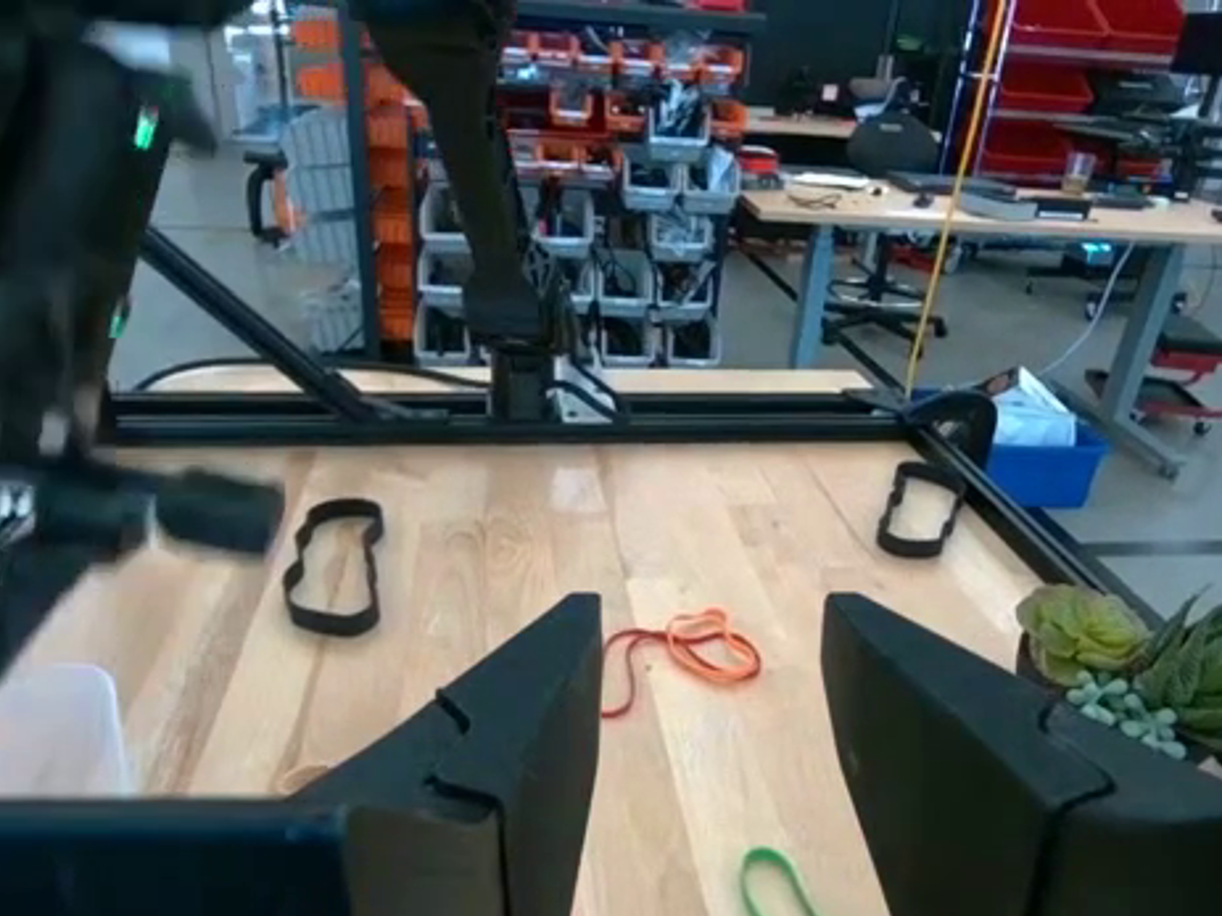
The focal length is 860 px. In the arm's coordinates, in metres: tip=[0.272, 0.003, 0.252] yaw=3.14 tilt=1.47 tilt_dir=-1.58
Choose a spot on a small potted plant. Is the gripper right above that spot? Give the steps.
Small potted plant: at (1189, 682)
Spot straight below the gripper: below the image
Gap right in the image ~ 0.251 m
Gap up in the image ~ 0.213 m
Image right, in the arm's axes = (cos(yaw), sin(yaw)) = (cos(3.14), sin(3.14)) = (-1.000, 0.002)
Image up, in the arm's axes = (-sin(yaw), cos(yaw)) = (-0.002, -1.000)
Move = gap right * image right + gap up * image up = 0.251 * (-1.000, 0.002) + 0.213 * (-0.002, -1.000) = (-0.251, -0.212) m
Goal = tip + move = (0.272, 0.003) + (-0.251, -0.212) = (0.021, -0.209) m
Distance to move = sqrt((-0.251)**2 + (-0.212)**2) = 0.329 m
Lined up (within 0.02 m)? 0.329 >= 0.02, so no
